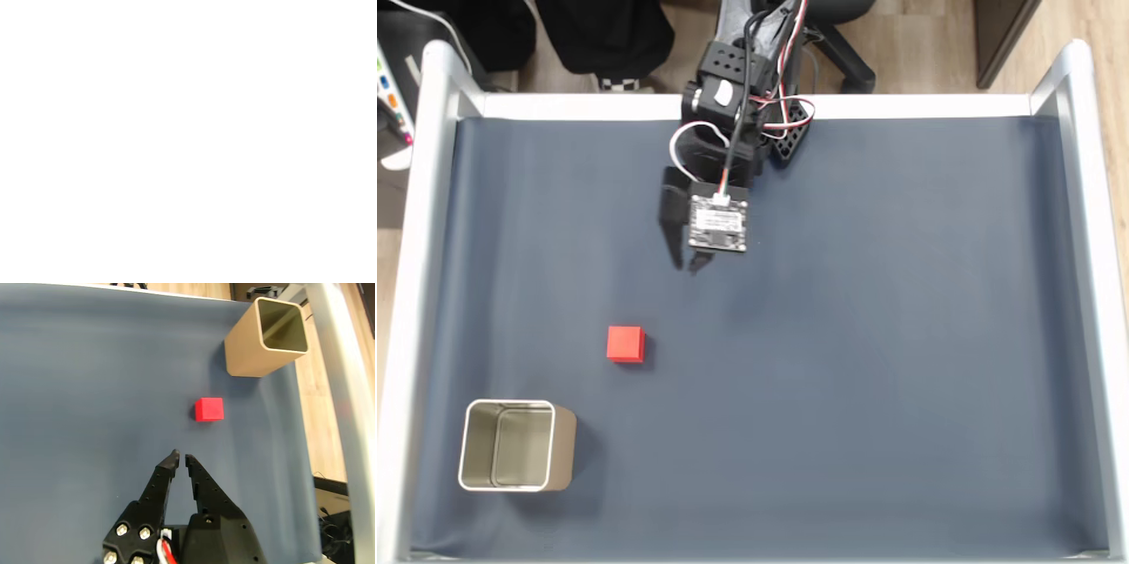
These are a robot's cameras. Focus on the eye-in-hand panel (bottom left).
point (x=81, y=481) further than 10 cm from cam
yes
Could you check if point (x=86, y=449) is closer to the camera than 50 cm?
yes
Using depth, how far is point (x=103, y=441) from point (x=81, y=481), in centimeters?
The distance is about 5.9 cm.
How far apart are point (x=86, y=449) and point (x=246, y=540) in real space, point to point, in centimeters?
Close to 21.4 cm.
What's the z-distance of point (x=103, y=441) from the camera, in centimeters?
I'd say 21.8 cm.
Need to know if point (x=122, y=472) is further from the camera than point (x=112, y=552).
yes
Work out how far point (x=117, y=456) is from the camera's viewpoint. I need it in centimeters.
Looks like 22.1 cm.
What's the 3D distance point (x=112, y=552) to point (x=122, y=472), in centimeters?
Best guess: 16.2 cm.
